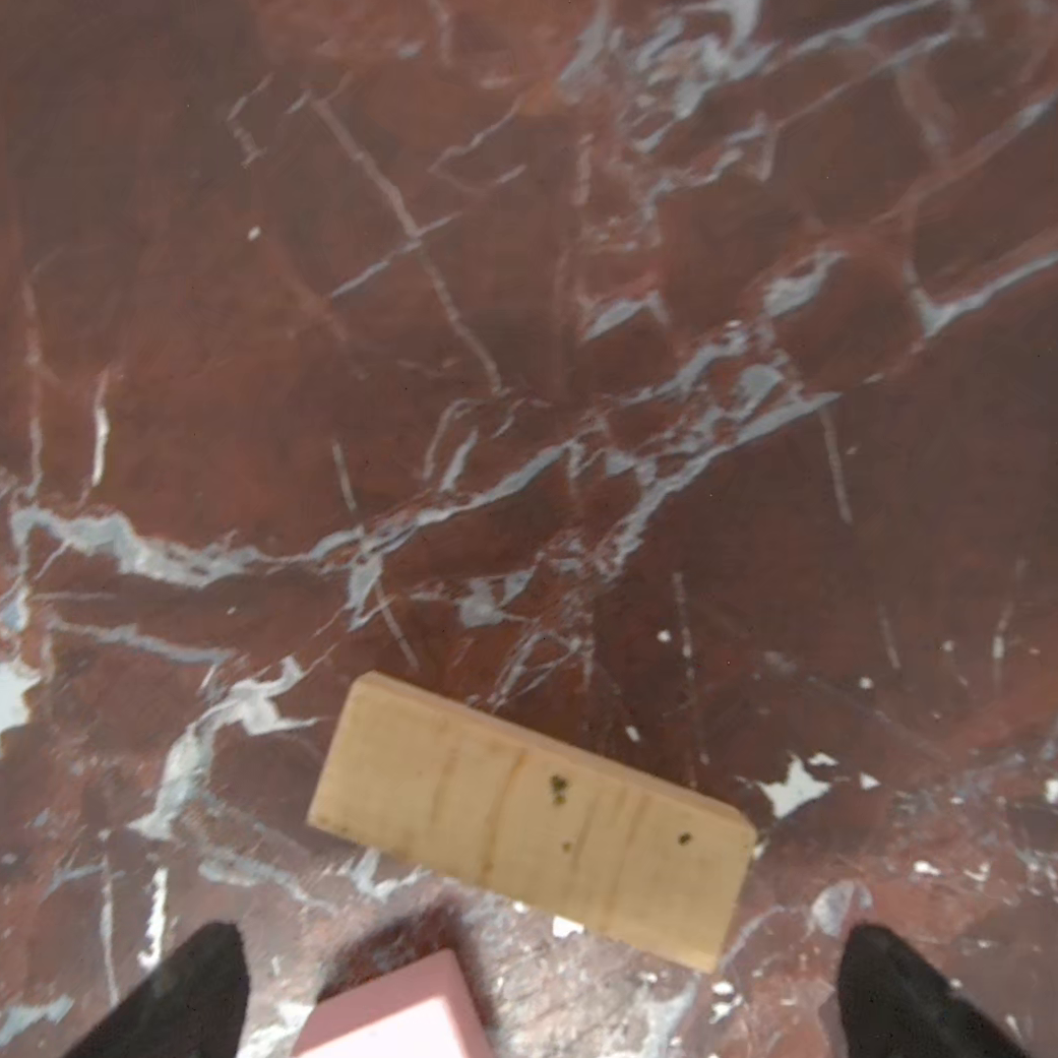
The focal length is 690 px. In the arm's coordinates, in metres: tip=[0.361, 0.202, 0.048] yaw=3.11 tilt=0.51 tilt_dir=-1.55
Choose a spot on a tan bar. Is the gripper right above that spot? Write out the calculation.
Tan bar: at (532, 836)
Where the gripper would land: (532, 879)
Gap right in the image ≈ 0.000 m
Gap up in the image ≈ 0.007 m
Image right, in the arm's axes = (cos(yaw), sin(yaw)) = (cos(3.11), sin(3.11)) = (-1.000, 0.032)
Image up, in the arm's axes = (-sin(yaw), cos(yaw)) = (-0.032, -1.000)
Move = gap right × image right + gap up × image up = 0.000 × (-1.000, 0.032) + 0.007 × (-0.032, -1.000) = (0.000, -0.007) m
Goal = tip + move = (0.361, 0.202) + (0.000, -0.007) = (0.361, 0.195) m
Distance to move = √(0.000² + (-0.007)²) = 0.007 m
Lined up (within 0.02 m)? 0.007 < 0.02, so yes
